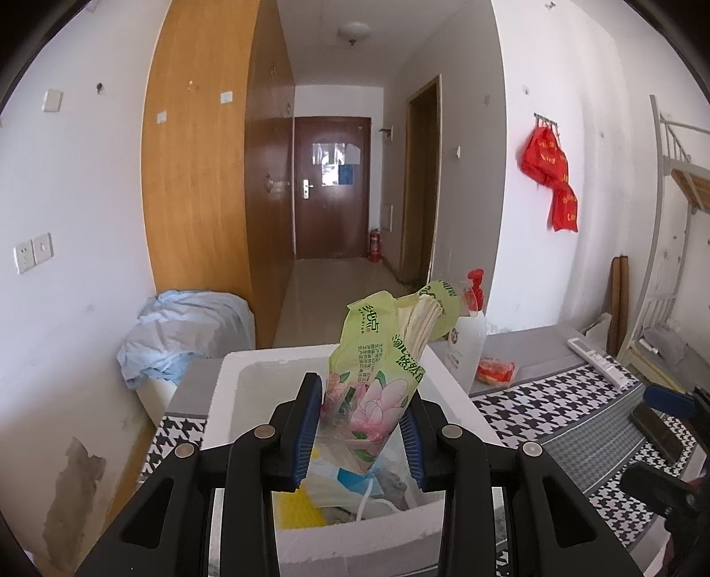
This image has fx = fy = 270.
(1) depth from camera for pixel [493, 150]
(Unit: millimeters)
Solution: 1159
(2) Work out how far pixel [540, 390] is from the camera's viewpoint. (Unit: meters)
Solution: 0.388
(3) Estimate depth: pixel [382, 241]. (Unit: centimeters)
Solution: 359.3
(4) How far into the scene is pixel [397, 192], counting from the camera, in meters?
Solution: 2.837
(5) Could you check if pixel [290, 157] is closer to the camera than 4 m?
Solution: Yes
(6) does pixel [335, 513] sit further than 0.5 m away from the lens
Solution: No
